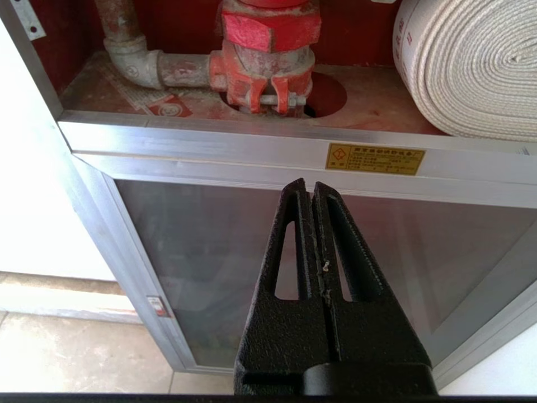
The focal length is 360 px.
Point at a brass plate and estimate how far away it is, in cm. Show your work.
Pixel: (374, 158)
Edges: (327, 155), (420, 163)
Size in the image = √((420 − 327)² + (163 − 155)²) = 93 px
Real size ≈ 9.3 cm
Depth = focal length × real size / size in the image = 360 × 9.3 / 93 = 36.0 cm
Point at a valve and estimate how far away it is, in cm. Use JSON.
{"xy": [269, 34], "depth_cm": 32.0}
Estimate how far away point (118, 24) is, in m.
0.356
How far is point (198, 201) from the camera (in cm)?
43.4
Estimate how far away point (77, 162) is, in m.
0.395
